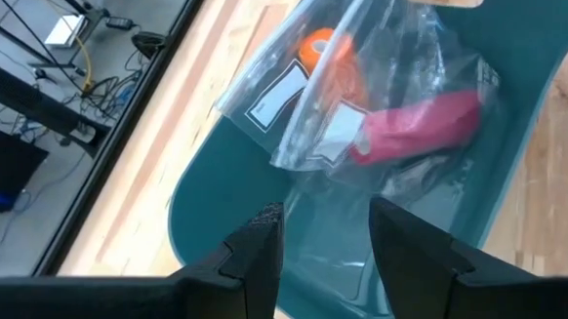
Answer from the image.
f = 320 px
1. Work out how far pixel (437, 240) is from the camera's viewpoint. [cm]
7.3
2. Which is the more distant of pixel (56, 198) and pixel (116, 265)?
pixel (56, 198)
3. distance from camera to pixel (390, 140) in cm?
23.3
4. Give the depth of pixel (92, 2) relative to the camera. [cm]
302.8
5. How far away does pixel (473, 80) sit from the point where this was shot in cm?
25.1
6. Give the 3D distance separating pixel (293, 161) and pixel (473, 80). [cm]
16.2
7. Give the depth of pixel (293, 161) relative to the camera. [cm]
23.9
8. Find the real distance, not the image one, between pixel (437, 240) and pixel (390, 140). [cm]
16.9
